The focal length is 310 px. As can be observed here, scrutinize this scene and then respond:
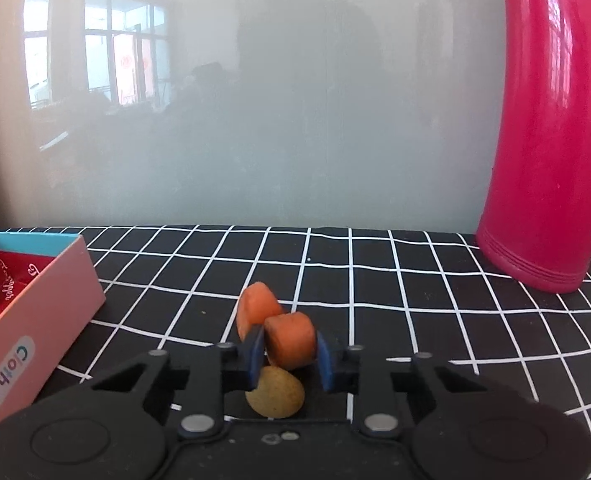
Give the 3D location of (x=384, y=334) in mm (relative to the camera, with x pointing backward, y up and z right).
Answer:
(-182, -58, 55)

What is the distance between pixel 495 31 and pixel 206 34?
0.969ft

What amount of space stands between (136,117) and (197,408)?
1.137 feet

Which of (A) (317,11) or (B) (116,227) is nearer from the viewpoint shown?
(A) (317,11)

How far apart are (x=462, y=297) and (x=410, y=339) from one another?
0.217ft

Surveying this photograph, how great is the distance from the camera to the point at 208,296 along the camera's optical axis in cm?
21.8

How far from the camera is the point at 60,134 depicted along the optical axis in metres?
0.321

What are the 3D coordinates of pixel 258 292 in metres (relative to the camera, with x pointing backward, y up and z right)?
(-0.175, -0.030, -0.021)

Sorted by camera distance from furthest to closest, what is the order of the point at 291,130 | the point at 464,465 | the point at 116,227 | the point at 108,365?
the point at 116,227
the point at 291,130
the point at 108,365
the point at 464,465

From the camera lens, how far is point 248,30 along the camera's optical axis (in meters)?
0.254

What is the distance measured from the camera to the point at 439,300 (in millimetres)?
208

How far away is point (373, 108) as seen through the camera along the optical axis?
278 millimetres

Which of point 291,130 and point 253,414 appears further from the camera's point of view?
point 291,130

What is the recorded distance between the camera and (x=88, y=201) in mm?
365

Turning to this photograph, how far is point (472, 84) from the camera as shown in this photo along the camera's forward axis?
0.248 meters

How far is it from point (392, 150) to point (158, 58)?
268mm

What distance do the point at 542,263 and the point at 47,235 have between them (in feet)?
1.339

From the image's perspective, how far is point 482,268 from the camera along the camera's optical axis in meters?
0.240

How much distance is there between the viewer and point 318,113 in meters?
0.288

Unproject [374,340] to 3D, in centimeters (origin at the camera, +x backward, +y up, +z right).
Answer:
(-17.9, -6.0, 4.8)

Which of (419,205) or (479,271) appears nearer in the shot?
(479,271)

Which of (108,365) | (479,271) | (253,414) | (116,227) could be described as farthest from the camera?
(116,227)

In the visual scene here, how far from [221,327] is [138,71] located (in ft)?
0.957
